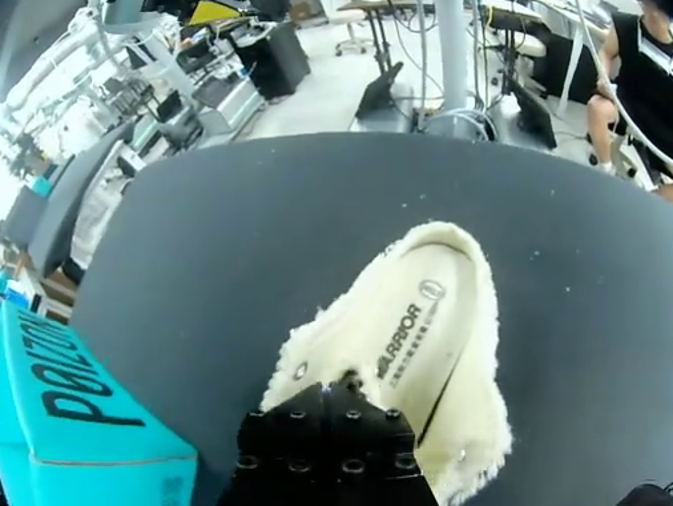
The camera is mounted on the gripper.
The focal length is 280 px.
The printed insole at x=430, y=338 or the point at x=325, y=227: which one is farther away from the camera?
point at x=325, y=227

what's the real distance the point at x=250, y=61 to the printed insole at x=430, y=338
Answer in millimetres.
2158

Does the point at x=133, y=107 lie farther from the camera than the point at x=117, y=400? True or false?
True

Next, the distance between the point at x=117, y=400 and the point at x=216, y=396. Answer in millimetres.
122

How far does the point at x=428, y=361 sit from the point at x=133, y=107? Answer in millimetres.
3845

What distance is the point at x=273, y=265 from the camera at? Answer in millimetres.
249

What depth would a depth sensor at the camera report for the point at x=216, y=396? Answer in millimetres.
202

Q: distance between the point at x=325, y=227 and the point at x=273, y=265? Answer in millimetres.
58

